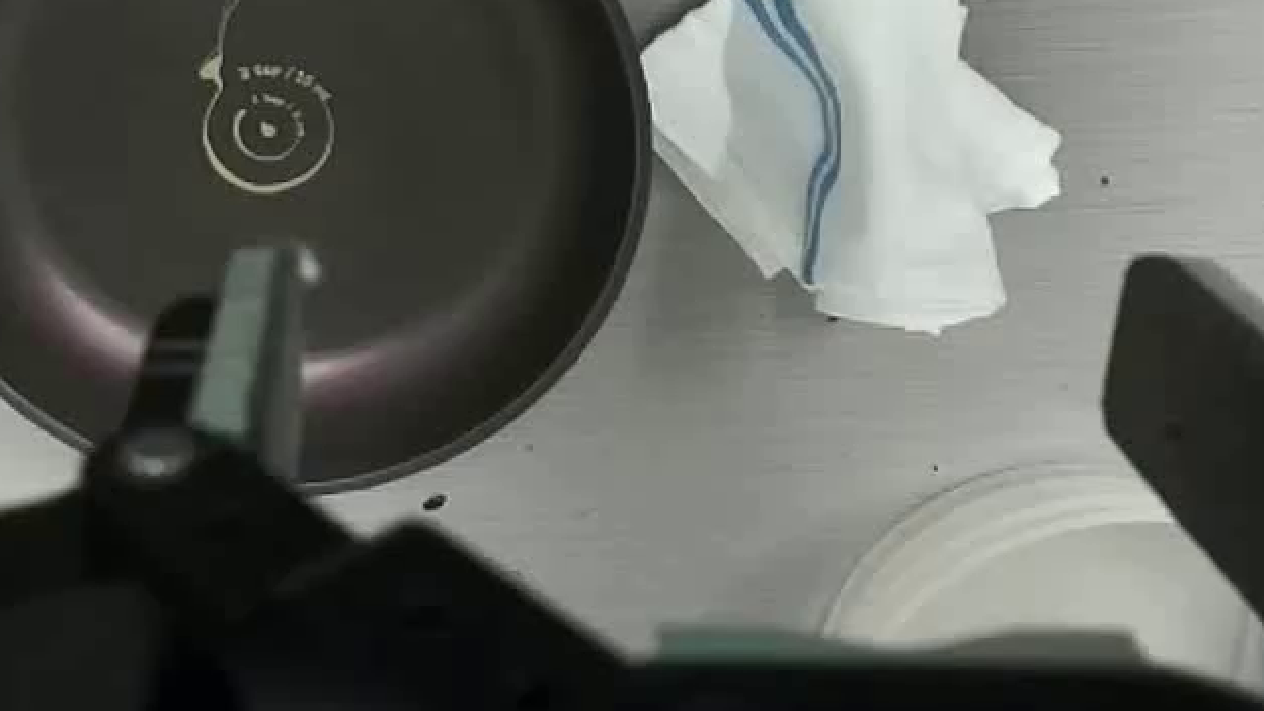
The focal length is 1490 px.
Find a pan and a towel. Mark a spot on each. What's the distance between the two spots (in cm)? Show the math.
Pan: at (262, 27), depth ≈ 63.9 cm
Towel: at (847, 142), depth ≈ 65.5 cm
Gap in the image plane ≈ 26.1 cm
Depth gap = 65.5 - 63.9 = 1.6 cm
Distance = √(gap in the image plane² + depth gap²) = √(26.1² + 1.6²) = 26.1 cm
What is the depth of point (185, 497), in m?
0.11
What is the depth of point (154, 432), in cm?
11.5
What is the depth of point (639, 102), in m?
0.61
